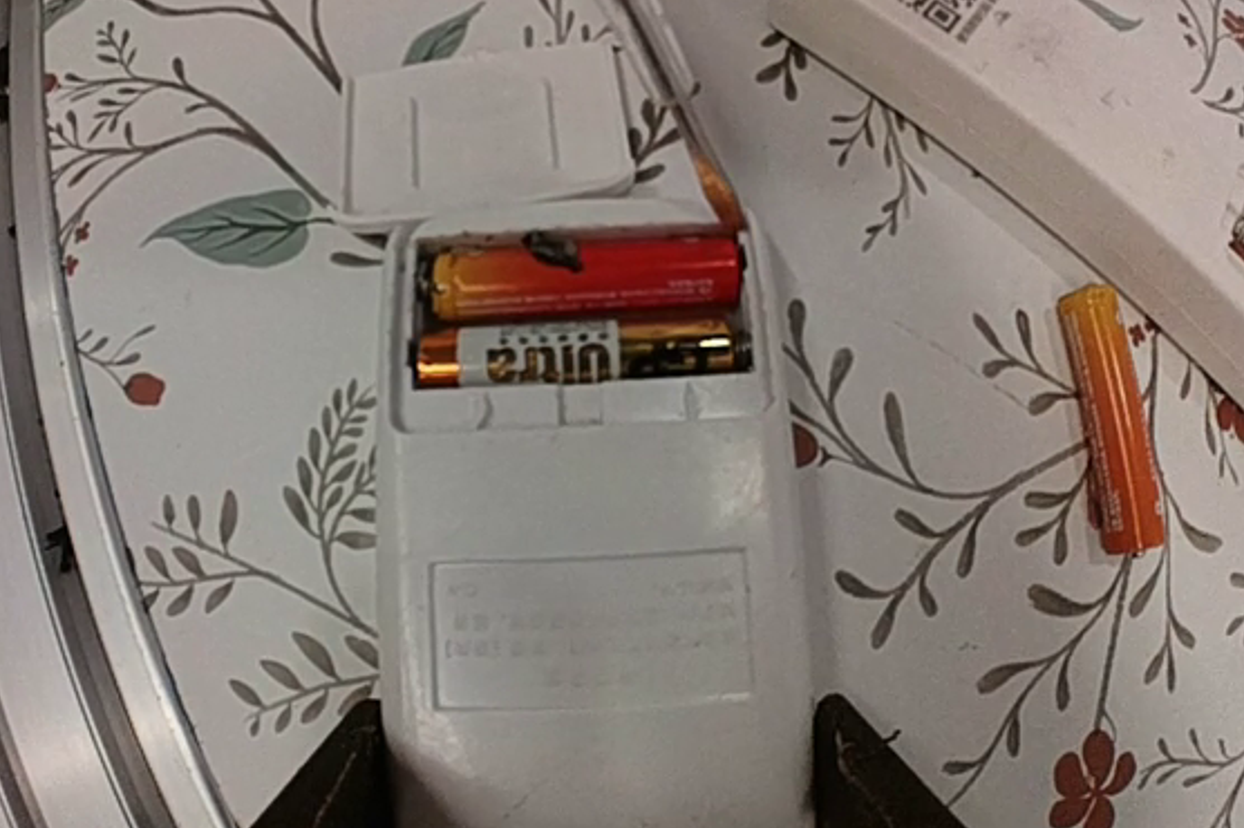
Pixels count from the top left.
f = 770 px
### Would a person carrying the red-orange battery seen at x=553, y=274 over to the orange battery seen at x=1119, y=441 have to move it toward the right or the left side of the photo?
Right.

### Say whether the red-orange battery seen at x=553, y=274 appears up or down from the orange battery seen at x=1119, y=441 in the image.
Up.

